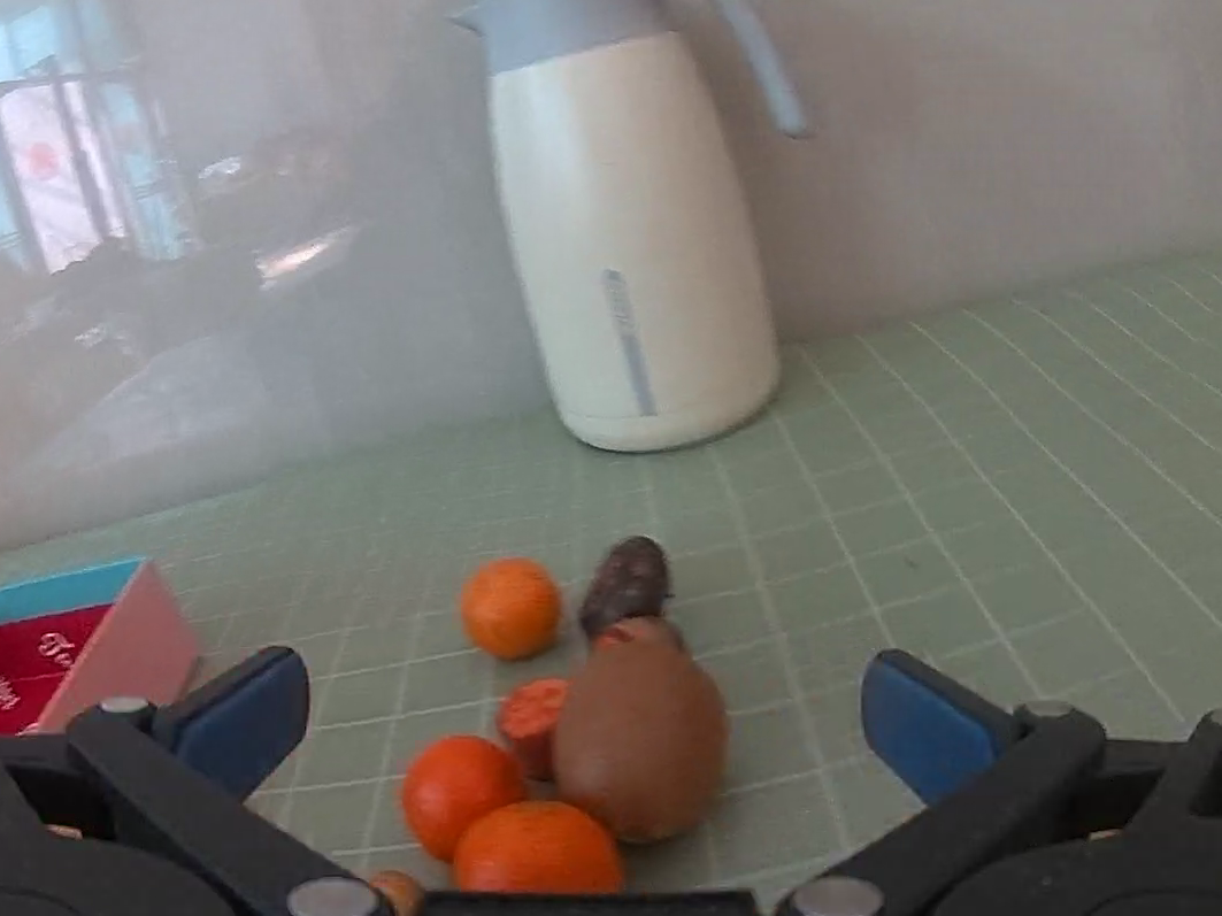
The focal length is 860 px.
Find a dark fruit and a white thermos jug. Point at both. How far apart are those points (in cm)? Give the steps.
Dark fruit: pixel (624, 578), depth ≈ 30.6 cm
White thermos jug: pixel (633, 226), depth ≈ 40.6 cm
Difference in the image plane ≈ 15.6 cm
Depth difference = 40.6 - 30.6 = 10.0 cm
Total distance = √(difference in the image plane² + depth difference²) = √(15.6² + 10.0²) = 18.5 cm
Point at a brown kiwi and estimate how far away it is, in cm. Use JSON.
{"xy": [643, 738], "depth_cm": 22.2}
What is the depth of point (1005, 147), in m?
0.50
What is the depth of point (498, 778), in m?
0.23
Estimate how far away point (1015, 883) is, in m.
0.05
